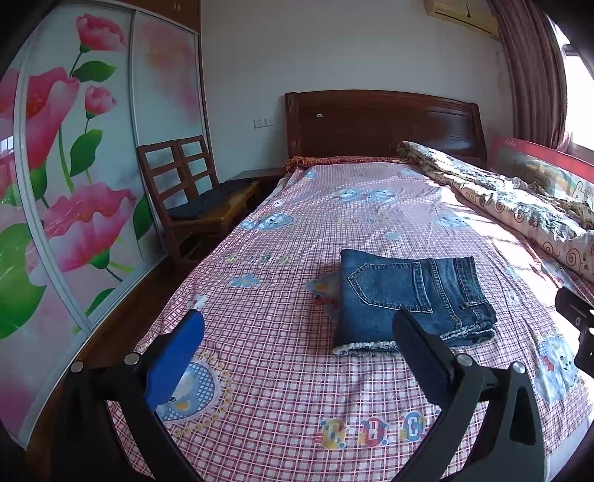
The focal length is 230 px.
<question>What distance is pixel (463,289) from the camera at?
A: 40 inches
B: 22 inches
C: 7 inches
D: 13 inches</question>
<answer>D</answer>
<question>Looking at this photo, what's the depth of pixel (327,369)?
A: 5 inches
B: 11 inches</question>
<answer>B</answer>
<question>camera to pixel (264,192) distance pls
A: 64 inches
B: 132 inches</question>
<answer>A</answer>
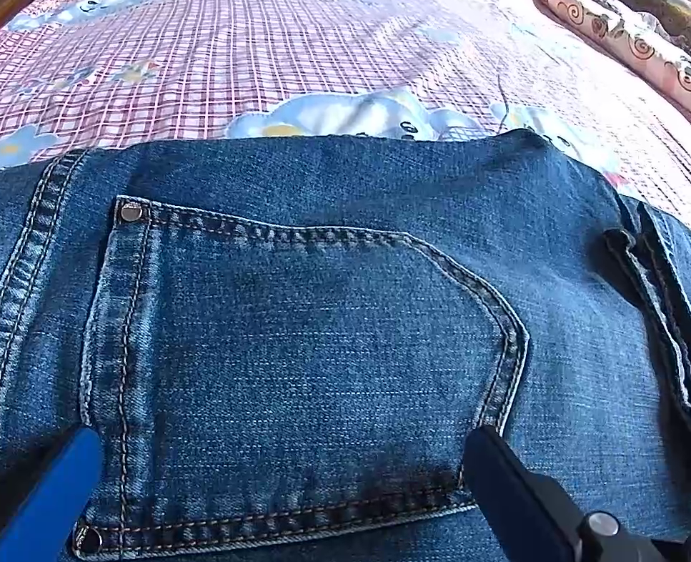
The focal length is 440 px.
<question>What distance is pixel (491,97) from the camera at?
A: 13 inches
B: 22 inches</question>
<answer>A</answer>
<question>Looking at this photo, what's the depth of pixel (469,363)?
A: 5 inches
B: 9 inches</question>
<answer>A</answer>
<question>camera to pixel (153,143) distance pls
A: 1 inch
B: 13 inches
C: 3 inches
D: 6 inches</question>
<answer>D</answer>
